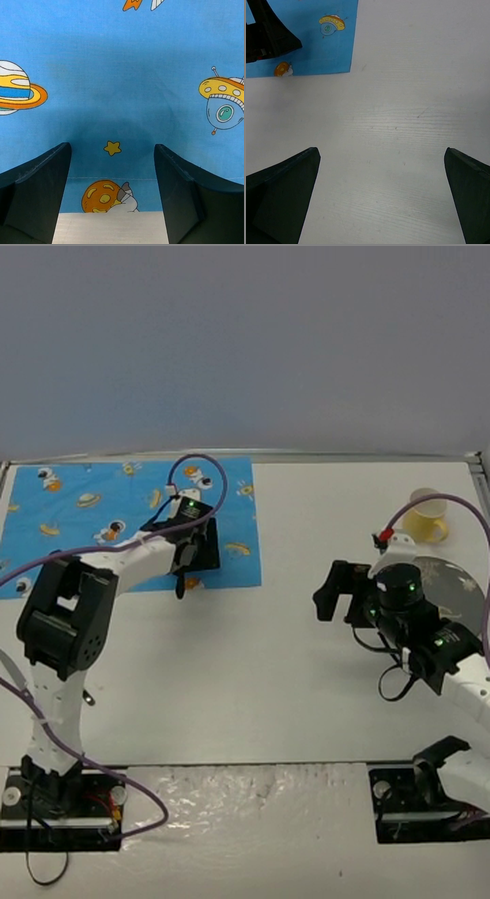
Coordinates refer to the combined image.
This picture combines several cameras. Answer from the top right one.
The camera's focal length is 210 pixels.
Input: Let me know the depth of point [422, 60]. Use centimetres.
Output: 29.9 centimetres
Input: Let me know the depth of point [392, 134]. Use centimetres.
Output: 30.0 centimetres
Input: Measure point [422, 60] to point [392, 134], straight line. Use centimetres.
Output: 11.6 centimetres
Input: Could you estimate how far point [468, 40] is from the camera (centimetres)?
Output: 27.7 centimetres
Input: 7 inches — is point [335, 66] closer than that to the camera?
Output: Nope
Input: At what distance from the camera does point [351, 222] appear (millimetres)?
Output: 305 millimetres
